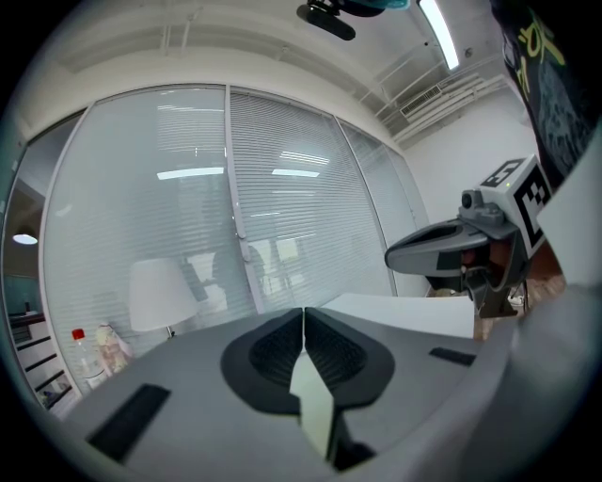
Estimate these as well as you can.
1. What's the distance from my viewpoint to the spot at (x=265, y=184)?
~0.625 meters.
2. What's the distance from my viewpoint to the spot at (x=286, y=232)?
~0.636 meters.
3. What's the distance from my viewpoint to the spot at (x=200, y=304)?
~0.410 meters.
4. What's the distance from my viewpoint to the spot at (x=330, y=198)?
~0.821 meters.
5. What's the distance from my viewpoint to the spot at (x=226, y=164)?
~0.546 meters.
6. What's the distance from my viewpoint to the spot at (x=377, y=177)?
~1.227 meters.
